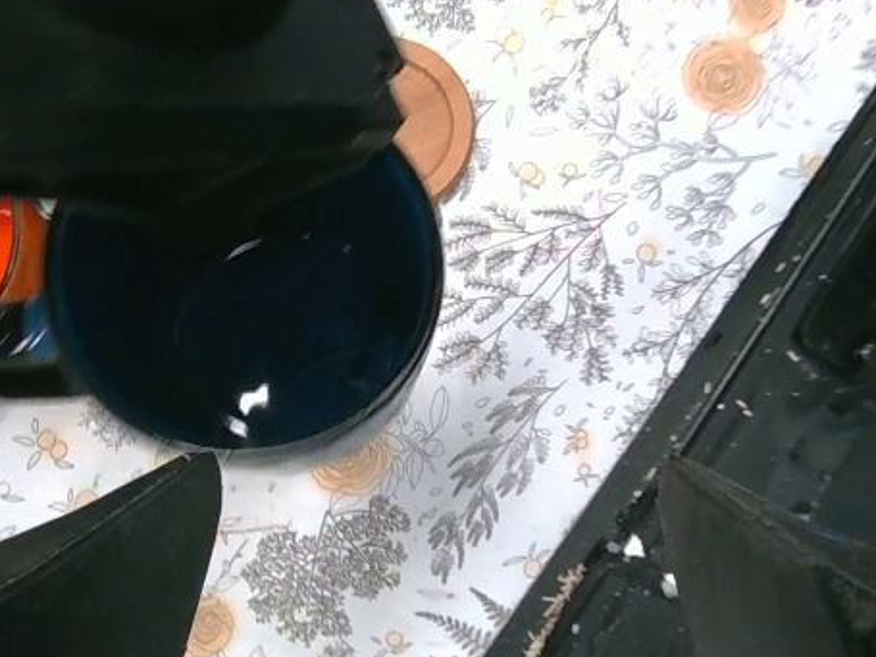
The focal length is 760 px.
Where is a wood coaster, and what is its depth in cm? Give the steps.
Pixel: (434, 137)
Opposite edges: (432, 51), (438, 199)
Size in the image = √((438 - 432)² + (199 - 51)²) = 148 px
Physical size ≈ 7.3 cm
Distance from the camera = focal length · physical size / size in the image = 760 · 7.3 / 148 = 37.5 cm
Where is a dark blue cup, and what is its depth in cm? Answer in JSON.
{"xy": [276, 347], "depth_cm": 21.5}
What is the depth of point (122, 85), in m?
0.104
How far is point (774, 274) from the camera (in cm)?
36.7
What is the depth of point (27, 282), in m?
0.286
